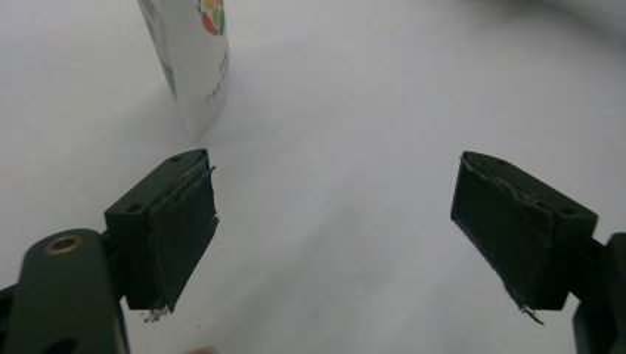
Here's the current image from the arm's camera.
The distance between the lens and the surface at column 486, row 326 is 0.15 meters.
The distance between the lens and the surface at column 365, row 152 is 0.20 meters.
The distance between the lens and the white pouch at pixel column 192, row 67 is 0.16 meters.
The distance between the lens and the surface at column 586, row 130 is 0.23 meters.
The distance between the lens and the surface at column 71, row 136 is 0.19 meters.
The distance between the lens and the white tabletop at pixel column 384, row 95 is 0.23 meters.
